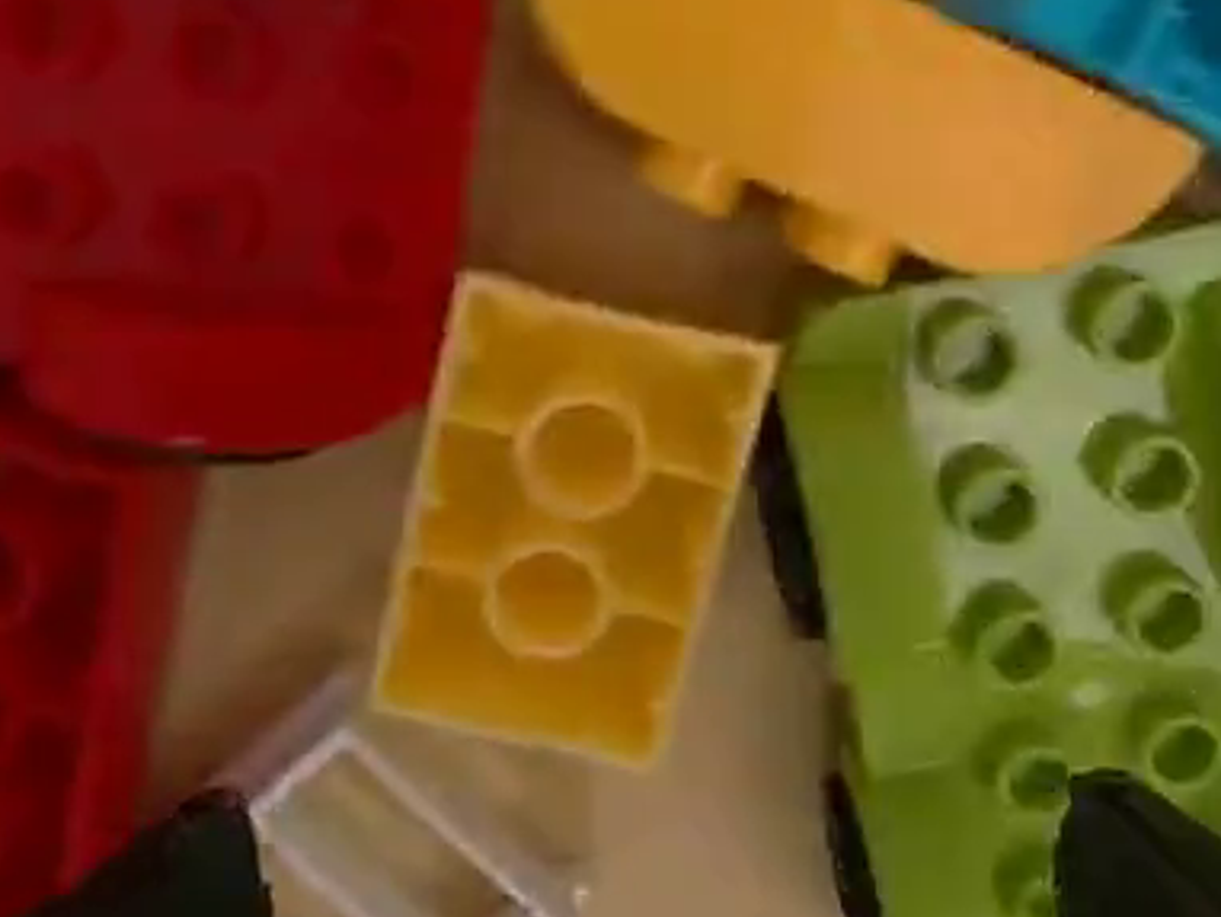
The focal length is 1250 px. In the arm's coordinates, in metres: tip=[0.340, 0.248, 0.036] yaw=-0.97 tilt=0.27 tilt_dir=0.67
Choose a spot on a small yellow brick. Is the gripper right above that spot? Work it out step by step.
Small yellow brick: at (576, 519)
Going straight down, the gripper lands at: (672, 660)
Gap right in the image: about -0.010 m
Gap up in the image: about 0.015 m
Image right, in the arm's axes = (cos(yaw), sin(yaw)) = (cos(-0.97), sin(-0.97)) = (0.565, -0.825)
Image up, in the arm's axes = (-sin(yaw), cos(yaw)) = (0.825, 0.565)
Move = gap right * image right + gap up * image up = -0.010 * (0.565, -0.825) + 0.015 * (0.825, 0.565) = (0.007, 0.017) m
Goal = tip + move = (0.340, 0.248) + (0.007, 0.017) = (0.347, 0.265) m
Length of the move = sqrt(0.007^2 + 0.017^2) = 0.018 m
Lined up (within 0.02 m)? 0.018 < 0.02, so yes
